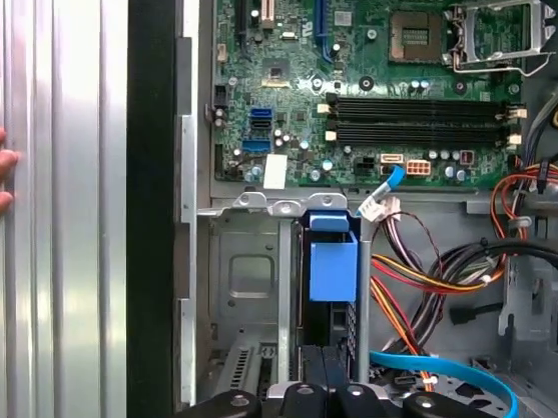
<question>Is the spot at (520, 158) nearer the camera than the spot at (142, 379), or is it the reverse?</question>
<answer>The spot at (142, 379).</answer>
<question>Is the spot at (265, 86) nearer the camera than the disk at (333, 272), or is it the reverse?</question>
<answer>The disk at (333, 272).</answer>
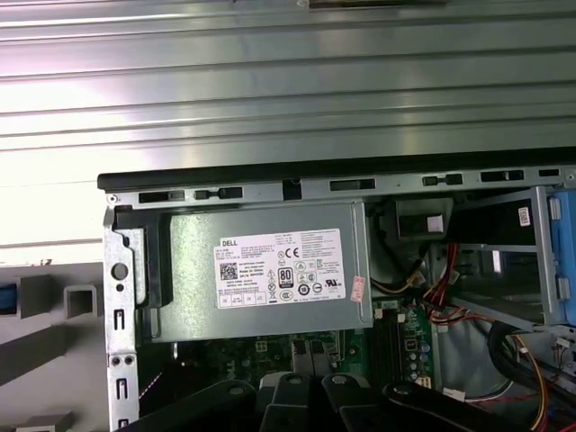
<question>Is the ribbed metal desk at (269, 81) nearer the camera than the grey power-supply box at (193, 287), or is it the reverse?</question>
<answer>The grey power-supply box.</answer>
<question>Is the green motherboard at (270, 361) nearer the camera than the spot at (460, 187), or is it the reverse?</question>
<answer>The spot at (460, 187).</answer>
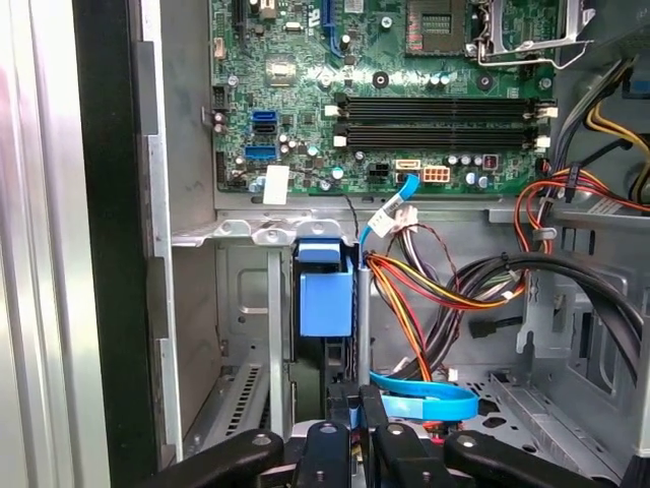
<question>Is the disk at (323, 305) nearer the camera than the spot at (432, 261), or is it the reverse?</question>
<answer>The disk at (323, 305).</answer>
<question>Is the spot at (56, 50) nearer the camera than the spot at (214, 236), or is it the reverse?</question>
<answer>The spot at (214, 236).</answer>
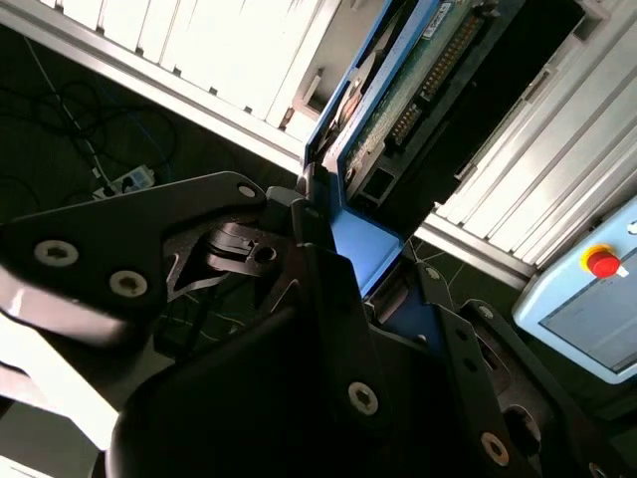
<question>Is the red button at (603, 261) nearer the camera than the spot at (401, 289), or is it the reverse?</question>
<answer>The spot at (401, 289).</answer>
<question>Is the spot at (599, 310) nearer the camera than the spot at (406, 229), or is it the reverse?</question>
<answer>The spot at (406, 229).</answer>
